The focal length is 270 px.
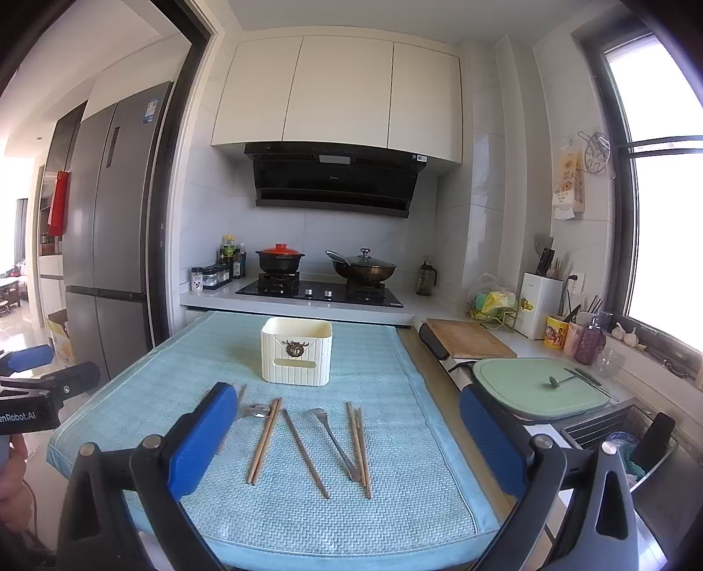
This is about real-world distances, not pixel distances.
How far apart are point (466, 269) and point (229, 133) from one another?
4.319ft

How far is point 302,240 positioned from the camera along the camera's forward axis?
1.567 metres

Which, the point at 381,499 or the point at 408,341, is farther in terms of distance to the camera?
the point at 408,341

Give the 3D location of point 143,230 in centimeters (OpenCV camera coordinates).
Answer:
(-89.3, -32.2, 90.4)

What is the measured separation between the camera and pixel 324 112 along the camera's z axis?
104.4 centimetres

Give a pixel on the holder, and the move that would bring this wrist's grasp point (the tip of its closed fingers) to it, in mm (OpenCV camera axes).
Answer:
(296, 351), offset (-113, 69, 456)

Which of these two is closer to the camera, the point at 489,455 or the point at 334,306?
the point at 489,455

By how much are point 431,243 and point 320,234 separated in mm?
673

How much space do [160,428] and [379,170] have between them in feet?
4.596

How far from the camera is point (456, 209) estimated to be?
120.5 centimetres

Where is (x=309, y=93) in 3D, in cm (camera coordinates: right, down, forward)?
(-18.5, -102.6, 101.2)

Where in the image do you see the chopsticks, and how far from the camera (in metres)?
(263, 442), 0.400 metres

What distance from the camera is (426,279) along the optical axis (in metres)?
1.489

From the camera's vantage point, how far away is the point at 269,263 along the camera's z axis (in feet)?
4.147

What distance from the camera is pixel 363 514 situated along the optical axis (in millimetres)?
286

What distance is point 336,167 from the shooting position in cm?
127.9

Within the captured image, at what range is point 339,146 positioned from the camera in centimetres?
110.1

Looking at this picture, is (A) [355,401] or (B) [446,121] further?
(B) [446,121]

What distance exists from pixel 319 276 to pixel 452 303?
2.613 ft

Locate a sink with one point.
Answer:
(615, 434)
